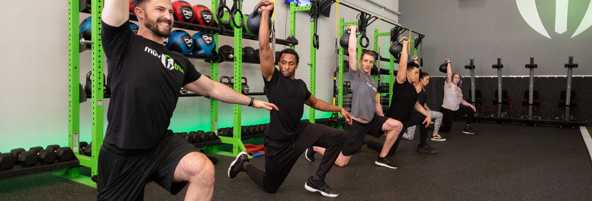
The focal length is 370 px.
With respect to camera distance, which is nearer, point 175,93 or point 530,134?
point 175,93

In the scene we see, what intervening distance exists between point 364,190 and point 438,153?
1975mm

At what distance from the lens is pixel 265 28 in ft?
7.75

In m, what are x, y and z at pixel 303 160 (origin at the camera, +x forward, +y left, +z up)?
(3.81, -0.07, -0.61)

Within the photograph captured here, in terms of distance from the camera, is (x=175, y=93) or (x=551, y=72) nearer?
(x=175, y=93)

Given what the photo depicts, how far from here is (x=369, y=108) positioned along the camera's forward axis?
11.1ft

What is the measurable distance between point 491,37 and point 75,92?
26.6 ft

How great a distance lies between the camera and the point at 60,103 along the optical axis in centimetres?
330

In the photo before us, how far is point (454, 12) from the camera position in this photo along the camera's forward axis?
8602 millimetres

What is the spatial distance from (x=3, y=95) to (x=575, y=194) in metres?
4.33

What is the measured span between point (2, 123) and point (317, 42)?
2.84 m

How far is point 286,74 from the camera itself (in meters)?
2.62

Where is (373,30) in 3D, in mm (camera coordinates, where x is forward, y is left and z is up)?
(7910, -1648, 1478)

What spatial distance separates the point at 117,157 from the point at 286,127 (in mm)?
1308

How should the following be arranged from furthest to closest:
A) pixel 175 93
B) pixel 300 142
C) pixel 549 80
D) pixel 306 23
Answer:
pixel 549 80
pixel 306 23
pixel 300 142
pixel 175 93

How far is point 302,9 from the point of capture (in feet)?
14.9

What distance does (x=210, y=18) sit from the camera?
364cm

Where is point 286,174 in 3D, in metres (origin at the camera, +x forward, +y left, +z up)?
(2.57, 0.07, -0.51)

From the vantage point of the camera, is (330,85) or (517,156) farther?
(330,85)

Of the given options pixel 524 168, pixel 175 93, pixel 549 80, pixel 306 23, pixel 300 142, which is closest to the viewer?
pixel 175 93

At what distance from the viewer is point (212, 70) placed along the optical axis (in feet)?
13.0

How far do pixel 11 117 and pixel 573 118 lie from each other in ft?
27.7

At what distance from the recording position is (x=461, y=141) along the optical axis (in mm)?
5312
